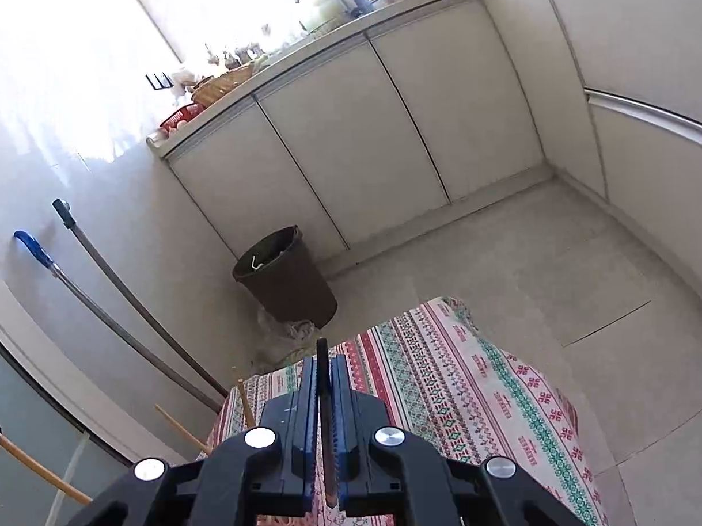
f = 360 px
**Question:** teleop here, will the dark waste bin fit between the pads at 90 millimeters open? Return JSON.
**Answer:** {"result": false}

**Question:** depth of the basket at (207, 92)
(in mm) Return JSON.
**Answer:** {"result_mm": 1094}

